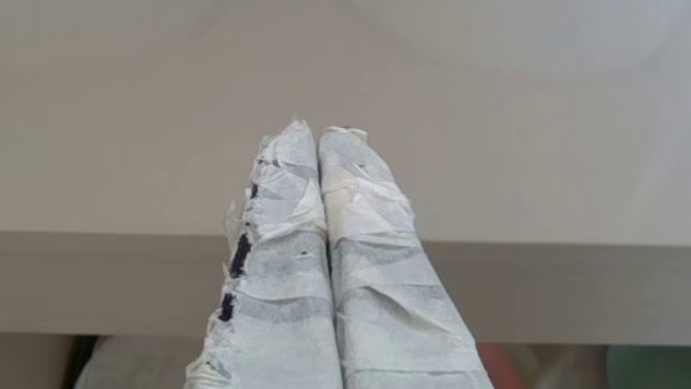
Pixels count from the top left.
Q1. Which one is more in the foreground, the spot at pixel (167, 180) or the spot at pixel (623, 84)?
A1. The spot at pixel (167, 180)

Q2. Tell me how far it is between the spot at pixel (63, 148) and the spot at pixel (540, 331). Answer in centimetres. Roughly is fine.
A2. 28 cm

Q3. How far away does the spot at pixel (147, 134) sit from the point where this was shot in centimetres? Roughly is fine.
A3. 37 cm

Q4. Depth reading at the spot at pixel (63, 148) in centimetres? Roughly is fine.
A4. 36 cm

